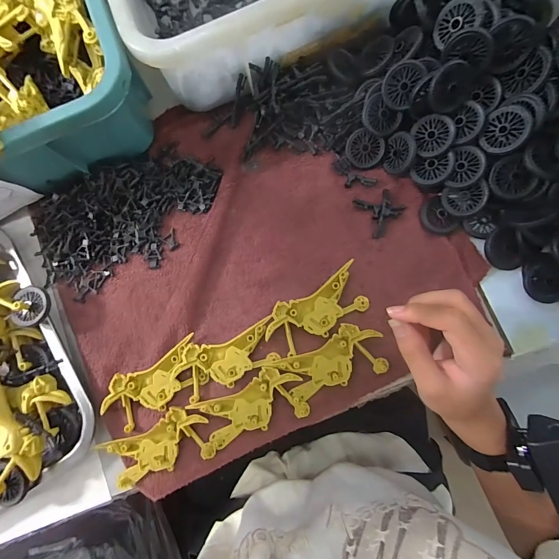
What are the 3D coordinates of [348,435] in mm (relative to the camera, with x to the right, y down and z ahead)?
(93, 211, 425)

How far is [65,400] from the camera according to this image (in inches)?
11.92

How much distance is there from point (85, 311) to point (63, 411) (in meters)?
0.10

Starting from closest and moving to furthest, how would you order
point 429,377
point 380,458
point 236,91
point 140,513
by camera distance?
point 429,377, point 236,91, point 380,458, point 140,513

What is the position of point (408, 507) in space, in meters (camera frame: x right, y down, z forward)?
(0.116, 0.205, 0.283)

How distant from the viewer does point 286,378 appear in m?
0.29

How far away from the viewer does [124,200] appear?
0.32m

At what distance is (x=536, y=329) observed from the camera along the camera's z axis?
29.2 cm

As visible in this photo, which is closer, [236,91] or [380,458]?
[236,91]

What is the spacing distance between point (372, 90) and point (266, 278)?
208mm

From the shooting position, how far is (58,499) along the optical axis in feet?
1.01

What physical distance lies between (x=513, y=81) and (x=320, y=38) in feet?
0.58

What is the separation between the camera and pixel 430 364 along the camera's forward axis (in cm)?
24.3

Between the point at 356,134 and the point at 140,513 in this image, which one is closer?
the point at 356,134

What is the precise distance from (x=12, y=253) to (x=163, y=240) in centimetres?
15.4

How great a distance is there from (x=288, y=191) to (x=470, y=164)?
0.554 ft

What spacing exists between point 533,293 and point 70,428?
455 mm

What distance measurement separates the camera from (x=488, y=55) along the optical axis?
25.9 cm

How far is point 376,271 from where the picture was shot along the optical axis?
30.7cm

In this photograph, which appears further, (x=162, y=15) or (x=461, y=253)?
(x=162, y=15)

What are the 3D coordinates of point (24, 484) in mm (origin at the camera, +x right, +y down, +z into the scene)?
(-227, 182, 281)

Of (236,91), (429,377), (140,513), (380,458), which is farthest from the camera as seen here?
(140,513)

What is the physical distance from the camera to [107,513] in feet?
1.51
